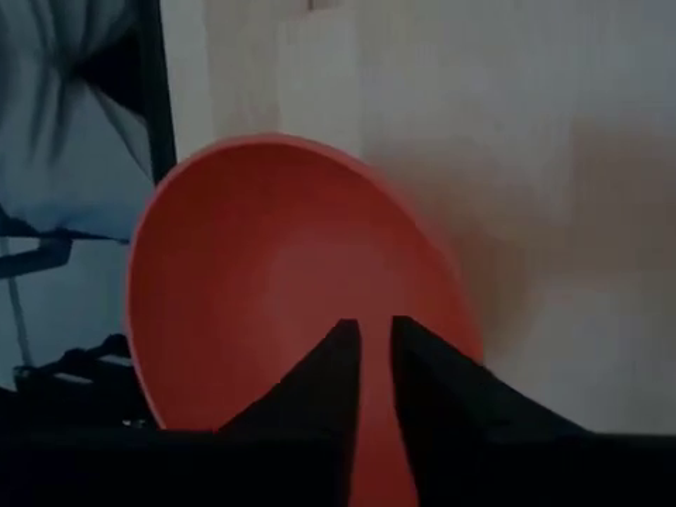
Calculate the distance from the surface at <83, 149> to the surface at <509, 285>. Answer in metres. Roughly is fine. Leave out the unit. Answer: 0.51
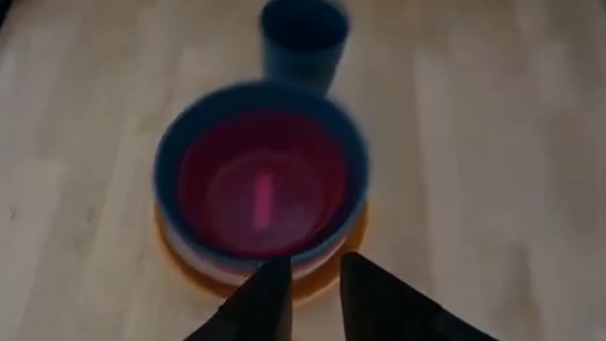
Calculate the distance from the surface at <339, 210> to the surface at <52, 37>. Answer in metres. Roughly is fine. Leave out the unit. Answer: 0.40
